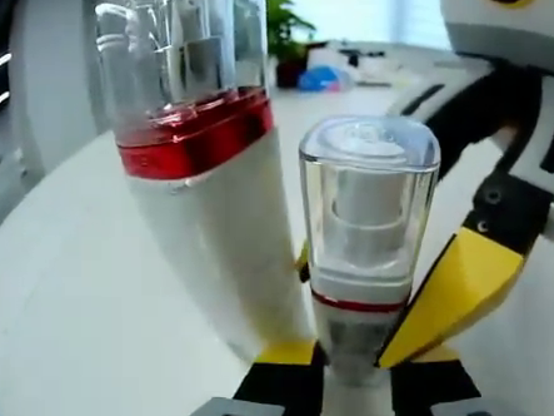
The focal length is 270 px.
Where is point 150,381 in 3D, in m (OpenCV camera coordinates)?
(-0.088, 0.102, 0.128)

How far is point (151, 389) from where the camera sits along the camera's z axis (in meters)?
0.123

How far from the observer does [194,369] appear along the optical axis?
0.134 meters

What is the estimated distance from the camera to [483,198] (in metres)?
0.060

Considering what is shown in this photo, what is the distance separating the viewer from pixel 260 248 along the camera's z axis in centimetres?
7.7

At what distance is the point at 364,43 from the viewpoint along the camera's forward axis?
5.564 feet

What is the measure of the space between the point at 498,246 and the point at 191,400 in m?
0.162

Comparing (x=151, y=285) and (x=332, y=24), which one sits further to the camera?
(x=332, y=24)

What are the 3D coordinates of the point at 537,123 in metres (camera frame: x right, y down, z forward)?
(0.089, -0.034, 0.057)

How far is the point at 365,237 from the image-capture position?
0.057 meters

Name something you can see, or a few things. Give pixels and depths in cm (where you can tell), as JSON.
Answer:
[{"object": "taller red-banded pump bottle", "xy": [199, 161], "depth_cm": 5.8}, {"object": "white table", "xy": [46, 330]}]

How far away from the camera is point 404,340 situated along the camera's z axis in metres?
0.064

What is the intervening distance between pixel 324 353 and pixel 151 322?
134mm

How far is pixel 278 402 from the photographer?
6.3cm

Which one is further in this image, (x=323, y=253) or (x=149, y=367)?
(x=149, y=367)

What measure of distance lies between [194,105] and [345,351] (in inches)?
3.58

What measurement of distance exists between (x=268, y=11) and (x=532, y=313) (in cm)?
86.3
